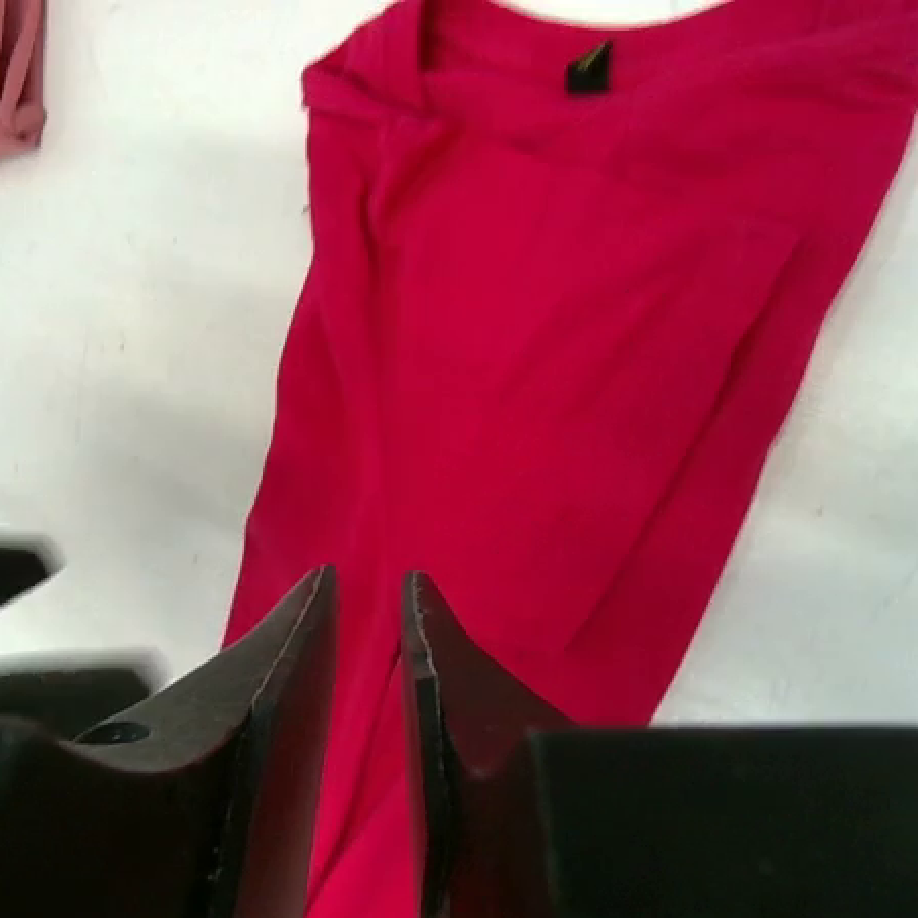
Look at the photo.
Operator: What distance along the pointing axis separates the jaws from the red fabric at (566, 300)?
Robot: roughly 15.9 centimetres
Operator: For alignment with the red fabric at (566, 300), is a rightward move of the end effector required? Reply YES or NO.
Robot: YES
